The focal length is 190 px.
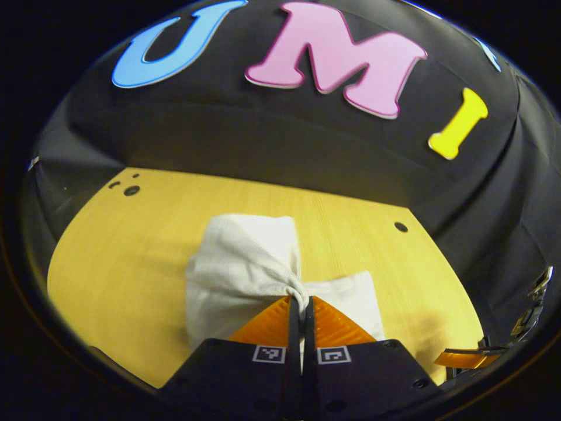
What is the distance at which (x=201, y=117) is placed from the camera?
0.353 m

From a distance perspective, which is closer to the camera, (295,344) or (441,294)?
(295,344)

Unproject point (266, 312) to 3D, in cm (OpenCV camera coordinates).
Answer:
(-1.2, 7.8, 11.0)

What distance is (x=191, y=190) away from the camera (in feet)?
1.646

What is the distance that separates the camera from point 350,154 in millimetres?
431

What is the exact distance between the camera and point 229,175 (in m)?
0.520

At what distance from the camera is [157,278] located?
26.5 centimetres

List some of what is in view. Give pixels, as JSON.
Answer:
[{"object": "table", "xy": [123, 263]}]

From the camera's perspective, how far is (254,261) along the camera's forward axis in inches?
6.52

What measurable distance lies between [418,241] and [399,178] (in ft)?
0.788

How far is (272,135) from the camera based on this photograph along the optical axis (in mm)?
396

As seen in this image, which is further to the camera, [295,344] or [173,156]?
[173,156]

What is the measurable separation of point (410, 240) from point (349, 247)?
0.802ft

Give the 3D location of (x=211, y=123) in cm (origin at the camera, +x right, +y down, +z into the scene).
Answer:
(-16.5, -22.5, 36.6)

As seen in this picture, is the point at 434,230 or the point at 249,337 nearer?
the point at 249,337

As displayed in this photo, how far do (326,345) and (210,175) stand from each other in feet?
1.801

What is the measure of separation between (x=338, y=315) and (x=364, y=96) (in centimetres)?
42.7

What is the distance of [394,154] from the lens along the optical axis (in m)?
0.418
